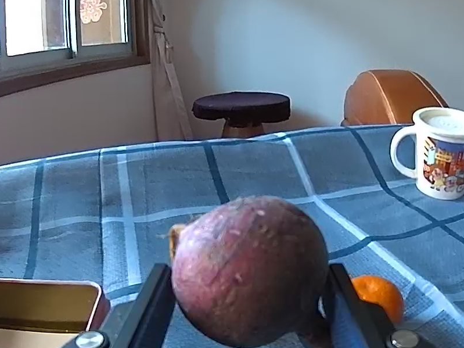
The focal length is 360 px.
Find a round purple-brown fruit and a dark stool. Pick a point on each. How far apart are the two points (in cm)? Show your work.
Round purple-brown fruit: at (252, 261), depth: about 9.0 cm
Dark stool: at (246, 112), depth: about 202.0 cm
Difference in the image plane: about 41.6 cm
Depth difference = 202.0 - 9.0 = 193.0 cm
Straight-line distance = sqrt(difference in the image plane^2 + depth difference^2) = sqrt(41.6^2 + 193.0^2) = 197.4 cm
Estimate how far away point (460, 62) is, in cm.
209.8
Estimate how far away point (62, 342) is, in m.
0.199
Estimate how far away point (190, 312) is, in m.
0.096
